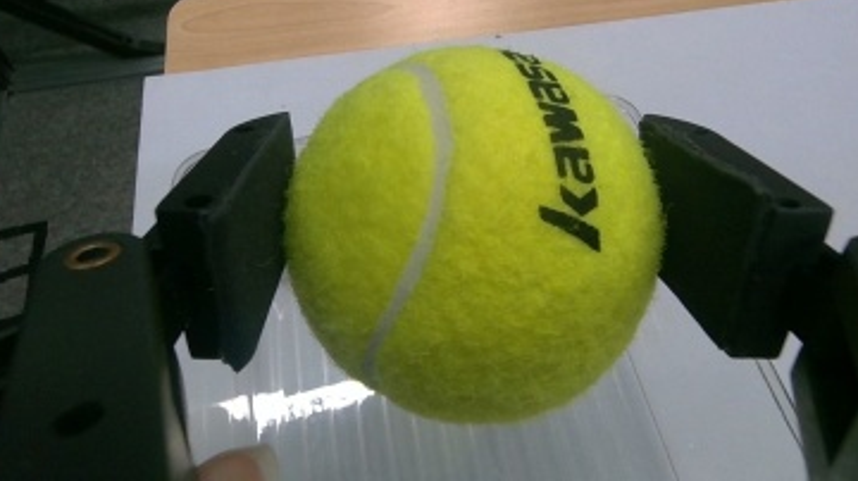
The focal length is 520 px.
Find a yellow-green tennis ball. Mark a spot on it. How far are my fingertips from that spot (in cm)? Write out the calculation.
Where the fingertips would meet: at (454, 172), depth: about 10.8 cm
Yellow-green tennis ball: at (475, 239), depth: about 6.0 cm
Forward = object depth - fingertip depth = 6.0 - 10.8 = -4.8 cm
Right of the fingertips: about 0.0 cm
Down from the fingertips: about 1.0 cm
Straight-line distance = sqrt(forward^2 + right^2 + down^2) = sqrt((-4.8)^2 + 0.0^2 + 1.0^2) = 4.9 cm
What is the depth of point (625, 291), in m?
0.067
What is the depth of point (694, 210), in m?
0.086
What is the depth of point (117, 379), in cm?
5.2
